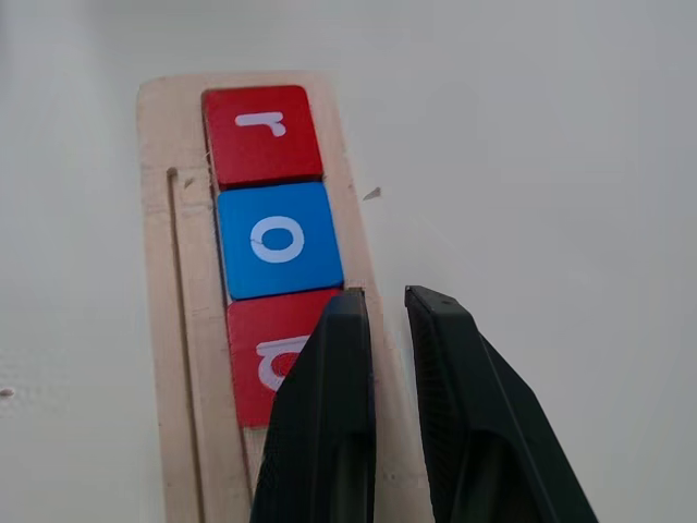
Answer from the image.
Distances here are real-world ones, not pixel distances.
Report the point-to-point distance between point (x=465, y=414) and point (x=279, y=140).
About 9.3 cm apart.

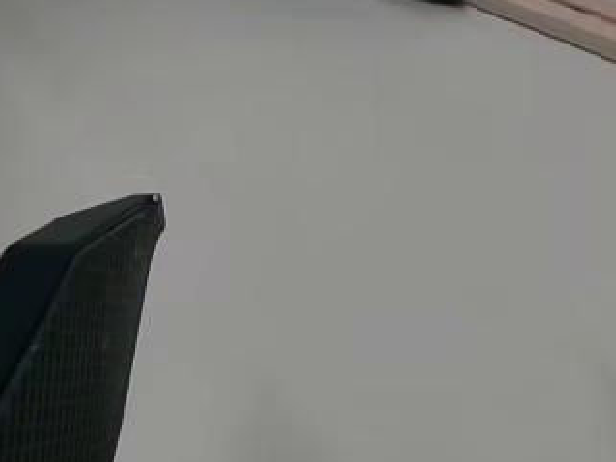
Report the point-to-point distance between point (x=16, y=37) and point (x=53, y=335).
About 25.7 cm apart.

